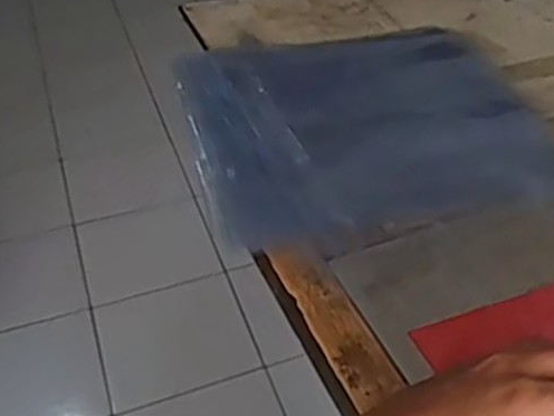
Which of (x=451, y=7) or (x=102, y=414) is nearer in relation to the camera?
(x=451, y=7)

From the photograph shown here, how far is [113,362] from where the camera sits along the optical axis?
1614mm

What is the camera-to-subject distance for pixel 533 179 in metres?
0.604

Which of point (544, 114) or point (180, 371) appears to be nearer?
point (544, 114)

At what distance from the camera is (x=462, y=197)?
0.585 m

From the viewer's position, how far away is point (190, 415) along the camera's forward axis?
5.017 feet

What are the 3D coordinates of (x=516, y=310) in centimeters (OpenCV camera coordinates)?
(15.7, 6.7, 49.7)

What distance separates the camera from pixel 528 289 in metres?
0.511

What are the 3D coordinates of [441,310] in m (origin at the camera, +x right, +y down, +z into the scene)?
(0.107, 0.066, 0.500)

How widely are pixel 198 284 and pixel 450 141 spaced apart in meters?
1.150

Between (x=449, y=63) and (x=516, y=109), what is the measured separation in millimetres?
89

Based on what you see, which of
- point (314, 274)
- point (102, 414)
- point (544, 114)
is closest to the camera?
point (314, 274)

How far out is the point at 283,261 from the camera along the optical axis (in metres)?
0.539

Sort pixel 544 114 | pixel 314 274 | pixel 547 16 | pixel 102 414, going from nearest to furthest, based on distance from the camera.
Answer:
pixel 314 274, pixel 544 114, pixel 547 16, pixel 102 414

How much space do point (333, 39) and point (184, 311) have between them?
100.8 centimetres

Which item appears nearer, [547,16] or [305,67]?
[305,67]

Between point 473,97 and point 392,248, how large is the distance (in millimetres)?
210

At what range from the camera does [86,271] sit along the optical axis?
5.787 feet

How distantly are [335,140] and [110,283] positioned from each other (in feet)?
3.954

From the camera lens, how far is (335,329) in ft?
1.625

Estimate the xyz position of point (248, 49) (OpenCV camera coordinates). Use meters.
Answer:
(-0.028, -0.160, 0.777)

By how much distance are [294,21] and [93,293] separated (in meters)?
1.051

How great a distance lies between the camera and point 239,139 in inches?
24.40
